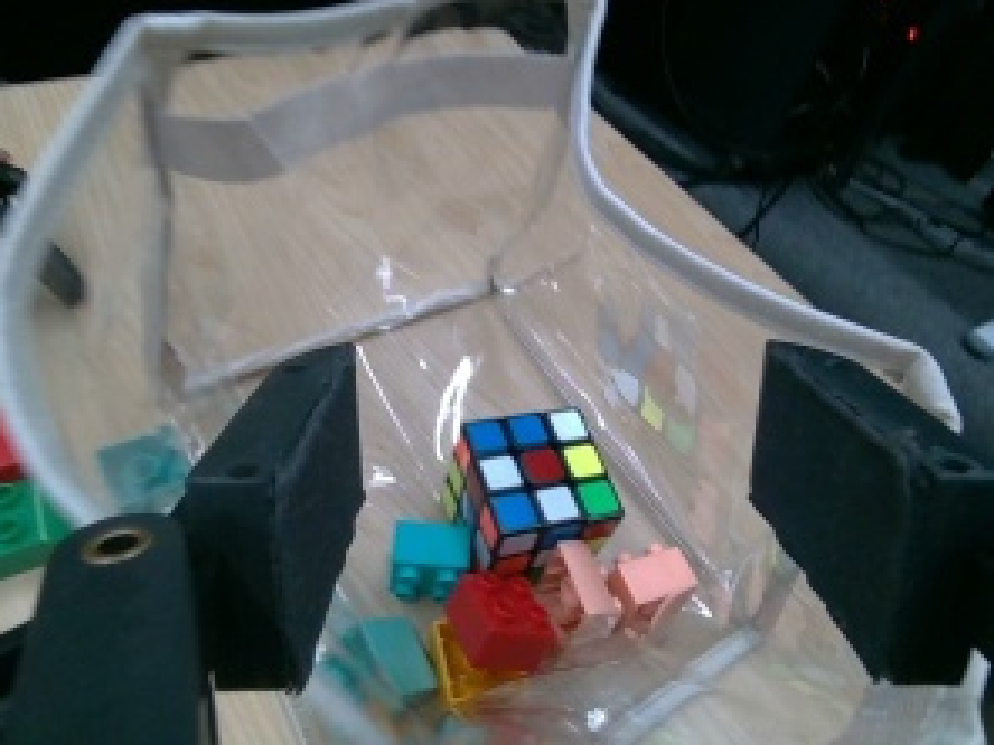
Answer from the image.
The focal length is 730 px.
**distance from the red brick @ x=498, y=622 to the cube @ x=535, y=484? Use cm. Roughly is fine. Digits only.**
6

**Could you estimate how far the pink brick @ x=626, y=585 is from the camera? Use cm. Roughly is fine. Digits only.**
30

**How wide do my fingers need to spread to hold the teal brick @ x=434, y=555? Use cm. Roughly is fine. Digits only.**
3

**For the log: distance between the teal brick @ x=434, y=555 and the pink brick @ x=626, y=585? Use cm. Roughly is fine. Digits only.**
8

